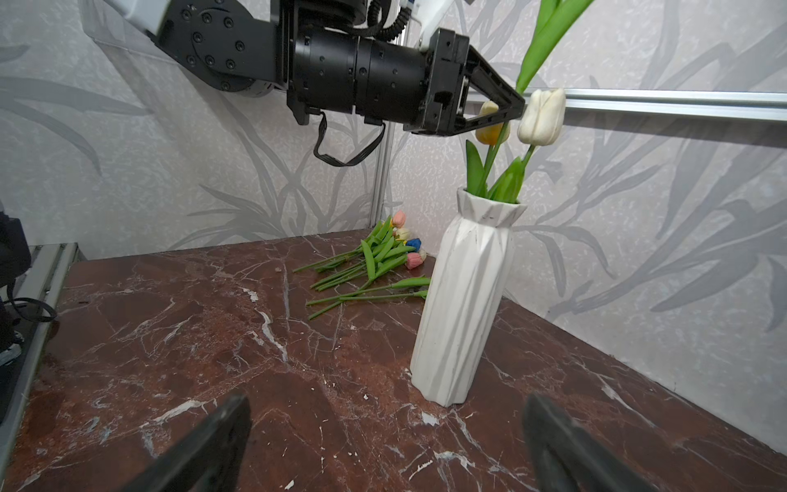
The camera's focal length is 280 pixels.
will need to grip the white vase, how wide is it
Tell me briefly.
In reality, the white vase is 77 millimetres wide.
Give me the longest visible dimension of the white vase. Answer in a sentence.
Taking its longest dimension, the white vase measures about 238 millimetres.
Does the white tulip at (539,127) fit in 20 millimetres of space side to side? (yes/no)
No.
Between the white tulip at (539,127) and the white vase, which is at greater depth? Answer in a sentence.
When the white tulip at (539,127) and the white vase are compared by camera distance, the farther is the white vase.
